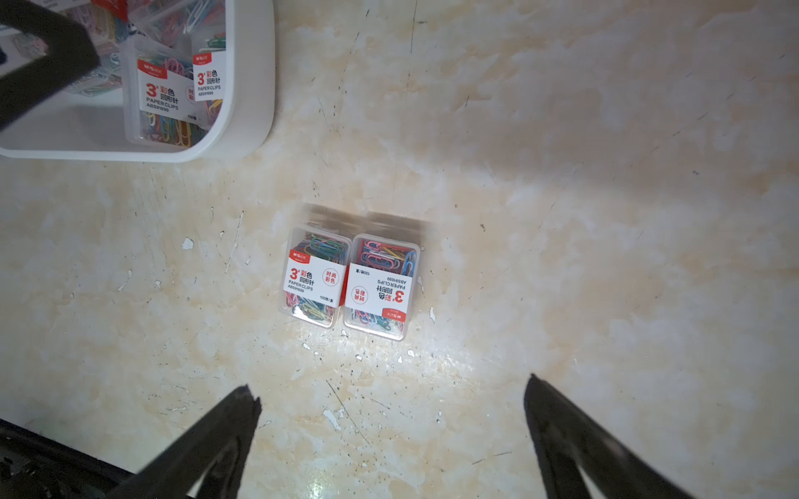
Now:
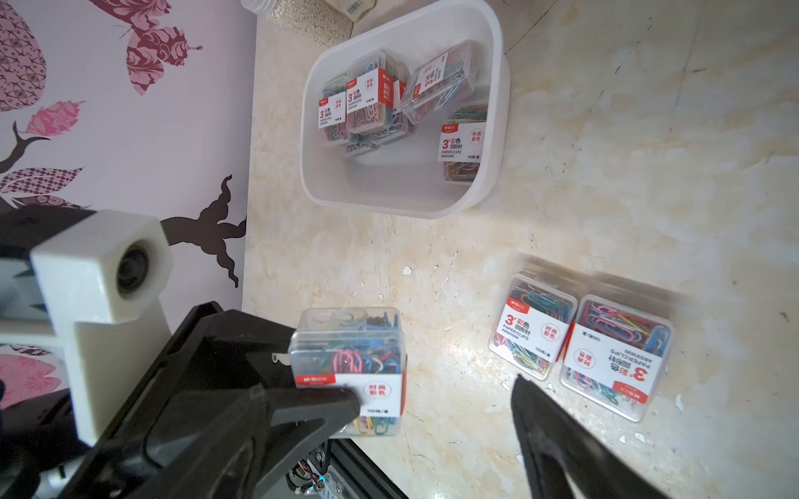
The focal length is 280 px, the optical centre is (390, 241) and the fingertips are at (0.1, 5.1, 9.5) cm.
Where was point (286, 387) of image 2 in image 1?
out of view
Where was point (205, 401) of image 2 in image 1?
out of view
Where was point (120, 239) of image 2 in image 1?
out of view
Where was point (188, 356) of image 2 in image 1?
out of view
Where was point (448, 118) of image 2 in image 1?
[202, 47]
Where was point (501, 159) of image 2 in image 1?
[274, 100]
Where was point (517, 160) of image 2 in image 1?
[292, 103]
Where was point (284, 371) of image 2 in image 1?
out of view
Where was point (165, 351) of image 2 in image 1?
out of view
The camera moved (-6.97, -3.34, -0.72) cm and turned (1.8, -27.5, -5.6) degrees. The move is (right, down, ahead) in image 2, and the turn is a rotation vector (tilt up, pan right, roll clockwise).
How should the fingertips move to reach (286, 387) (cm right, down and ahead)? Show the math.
Match in image 1: out of view, so can't triangulate
Depth: about 13.2 cm
Right of the camera: about -4.9 cm
Down from the camera: about 6.5 cm
Offset = (right, down, depth) - fingertips = (-4.9, 6.5, 13.2) - (0.1, 5.1, 9.5) = (-5.0, 1.4, 3.7) cm
If I closed now, would that point be between the fingertips? no
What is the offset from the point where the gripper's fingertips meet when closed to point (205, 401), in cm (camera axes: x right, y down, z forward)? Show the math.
Match in image 1: out of view, so can't triangulate
Depth: about 12.2 cm
Right of the camera: about -8.1 cm
Down from the camera: about 6.5 cm
Offset = (right, down, depth) - fingertips = (-8.1, 6.5, 12.2) - (0.1, 5.1, 9.5) = (-8.2, 1.4, 2.7) cm
If I closed now, would that point be between the fingertips? no
